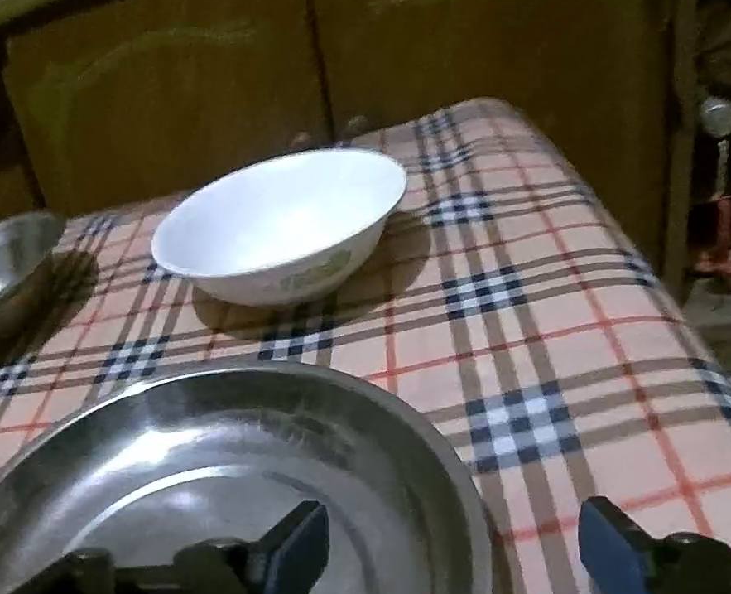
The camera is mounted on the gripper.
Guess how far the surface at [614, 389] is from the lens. 229 millimetres.
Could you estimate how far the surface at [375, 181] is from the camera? 364 millimetres.
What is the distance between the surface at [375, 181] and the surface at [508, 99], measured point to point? 322 millimetres.
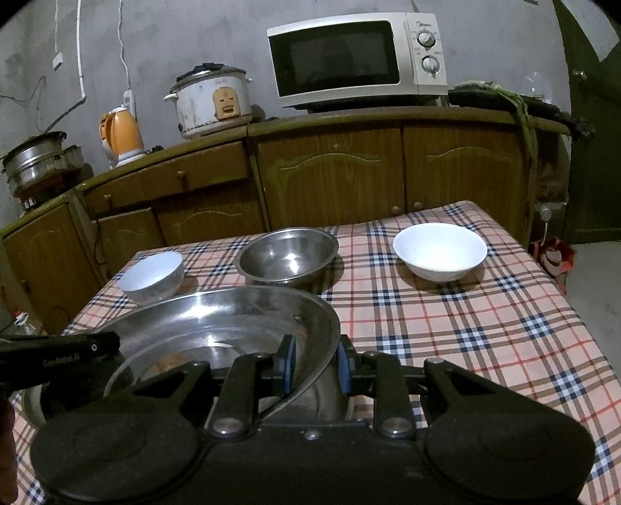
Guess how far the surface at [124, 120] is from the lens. 806 millimetres.
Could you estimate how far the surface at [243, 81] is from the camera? 822 millimetres.
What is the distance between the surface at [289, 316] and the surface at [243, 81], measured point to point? 954 millimetres.
